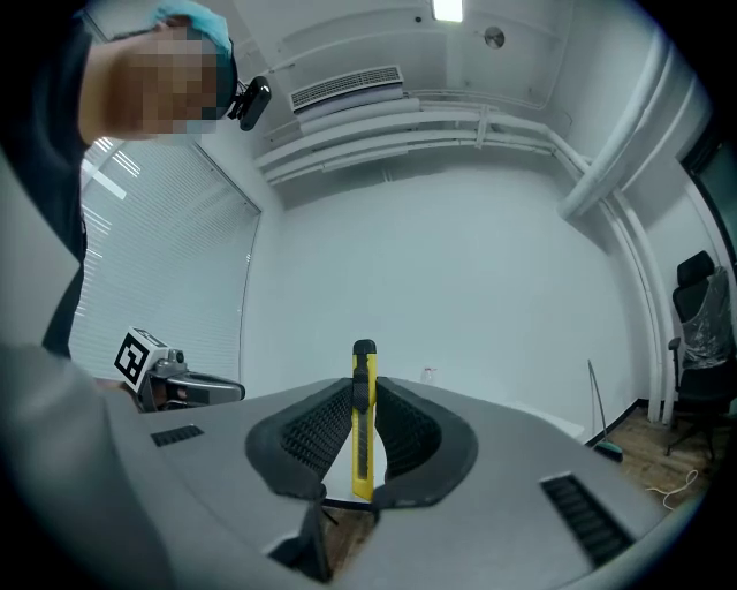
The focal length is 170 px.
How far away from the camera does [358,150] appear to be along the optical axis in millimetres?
1277

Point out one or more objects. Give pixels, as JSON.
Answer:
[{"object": "yellow utility knife", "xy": [363, 420]}]

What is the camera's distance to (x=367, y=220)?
1.41 meters

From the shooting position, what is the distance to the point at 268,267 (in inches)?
52.47

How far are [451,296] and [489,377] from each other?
22.79 inches

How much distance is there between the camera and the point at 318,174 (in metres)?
1.76

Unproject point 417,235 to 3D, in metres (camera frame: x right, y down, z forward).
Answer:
(0.374, -0.426, 1.279)

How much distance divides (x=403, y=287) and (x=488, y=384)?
2.776 feet

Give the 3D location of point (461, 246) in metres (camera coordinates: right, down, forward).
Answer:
(0.689, -0.335, 1.187)

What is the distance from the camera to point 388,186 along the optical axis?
1.49 m

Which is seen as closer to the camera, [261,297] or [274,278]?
[261,297]

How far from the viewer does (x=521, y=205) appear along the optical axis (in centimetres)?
118.5

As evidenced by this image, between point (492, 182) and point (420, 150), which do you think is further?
point (420, 150)

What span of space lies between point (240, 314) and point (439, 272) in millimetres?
1394

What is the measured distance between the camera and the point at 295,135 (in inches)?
52.49

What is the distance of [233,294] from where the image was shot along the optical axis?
3.205 ft

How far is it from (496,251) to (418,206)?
72.6cm

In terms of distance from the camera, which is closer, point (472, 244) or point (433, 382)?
point (433, 382)
